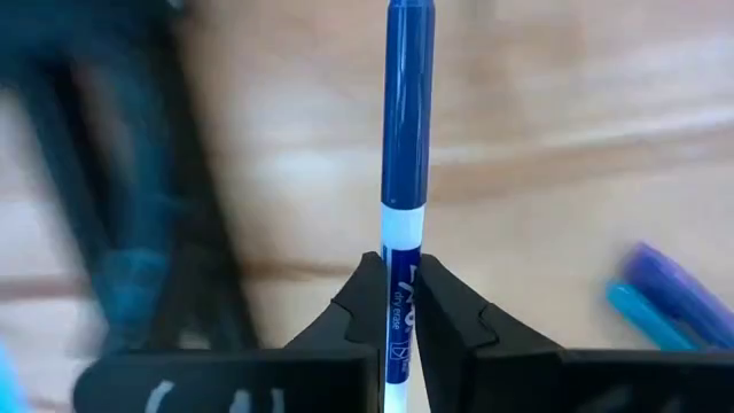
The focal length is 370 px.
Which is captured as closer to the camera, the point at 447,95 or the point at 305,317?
the point at 447,95

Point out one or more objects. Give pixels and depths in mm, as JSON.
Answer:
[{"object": "blue marker", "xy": [660, 301], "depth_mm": 135}]

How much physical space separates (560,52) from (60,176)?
0.203 metres

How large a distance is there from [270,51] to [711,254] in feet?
0.573

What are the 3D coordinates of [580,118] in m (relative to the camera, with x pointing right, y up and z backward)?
(0.071, 0.031, -0.124)

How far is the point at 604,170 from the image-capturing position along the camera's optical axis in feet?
0.418

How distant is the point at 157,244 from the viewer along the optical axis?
6.19 inches

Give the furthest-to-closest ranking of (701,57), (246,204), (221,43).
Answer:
1. (246,204)
2. (221,43)
3. (701,57)

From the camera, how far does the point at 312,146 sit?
14.9 centimetres

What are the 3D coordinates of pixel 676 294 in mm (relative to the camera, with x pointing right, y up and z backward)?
(110, -30, -132)

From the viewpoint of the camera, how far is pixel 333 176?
0.151 metres

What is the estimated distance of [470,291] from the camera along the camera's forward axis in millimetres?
80

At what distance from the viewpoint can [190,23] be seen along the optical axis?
0.145 metres

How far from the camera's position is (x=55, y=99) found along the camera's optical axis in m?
0.153

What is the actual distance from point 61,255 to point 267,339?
0.411 ft

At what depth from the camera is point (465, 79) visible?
0.129 m

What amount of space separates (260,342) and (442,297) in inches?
5.57

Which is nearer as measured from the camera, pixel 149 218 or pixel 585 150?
pixel 585 150
